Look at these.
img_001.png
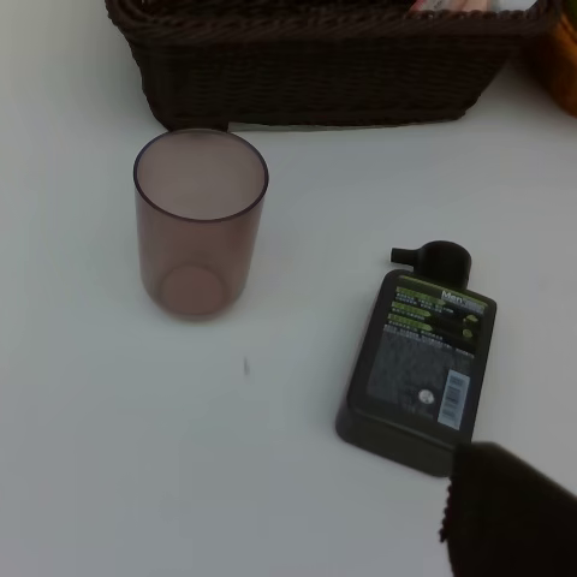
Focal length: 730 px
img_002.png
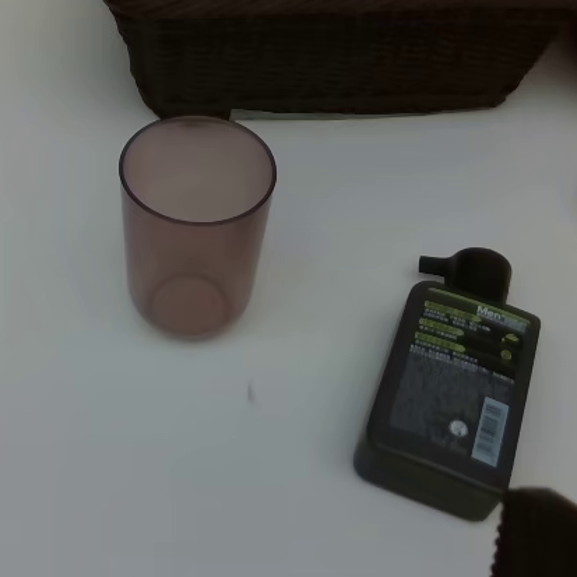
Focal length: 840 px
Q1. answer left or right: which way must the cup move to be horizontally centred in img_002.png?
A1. right

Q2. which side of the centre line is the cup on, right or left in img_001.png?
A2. left

